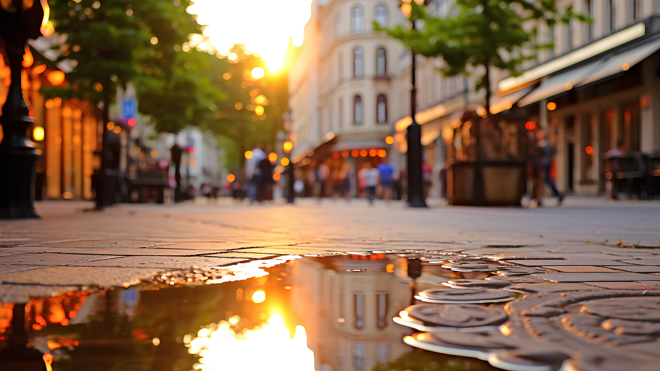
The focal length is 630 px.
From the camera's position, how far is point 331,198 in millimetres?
36688

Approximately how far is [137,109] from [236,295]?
21217 mm

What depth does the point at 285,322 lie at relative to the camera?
1.63 metres

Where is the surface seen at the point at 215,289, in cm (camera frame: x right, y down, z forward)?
(-40, 36, 218)

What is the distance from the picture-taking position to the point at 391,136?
145ft

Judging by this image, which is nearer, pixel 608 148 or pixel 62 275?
pixel 62 275

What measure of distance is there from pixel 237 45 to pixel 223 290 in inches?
1298

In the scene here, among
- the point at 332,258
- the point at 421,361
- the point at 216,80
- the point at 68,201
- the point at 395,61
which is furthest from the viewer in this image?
the point at 395,61

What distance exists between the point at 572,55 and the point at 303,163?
46.3m

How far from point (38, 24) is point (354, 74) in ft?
127

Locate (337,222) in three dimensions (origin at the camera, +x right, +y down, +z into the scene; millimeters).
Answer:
(98, 463, 7832)

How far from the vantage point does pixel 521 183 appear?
13.5 meters

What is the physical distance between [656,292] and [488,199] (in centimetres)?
1155

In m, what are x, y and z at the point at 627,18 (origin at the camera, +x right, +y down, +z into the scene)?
(9.88, -5.56, 20.81)

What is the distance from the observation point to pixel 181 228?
6.25 meters

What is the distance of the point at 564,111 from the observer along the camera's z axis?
84.3 ft

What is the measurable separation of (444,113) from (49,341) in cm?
3409

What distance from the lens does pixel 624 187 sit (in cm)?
1703

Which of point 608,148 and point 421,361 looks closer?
point 421,361

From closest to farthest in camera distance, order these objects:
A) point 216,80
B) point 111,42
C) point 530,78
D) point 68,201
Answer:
point 111,42
point 68,201
point 530,78
point 216,80

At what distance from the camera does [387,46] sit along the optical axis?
44688 millimetres

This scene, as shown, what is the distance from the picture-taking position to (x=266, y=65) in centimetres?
2983

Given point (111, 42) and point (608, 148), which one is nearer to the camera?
point (111, 42)
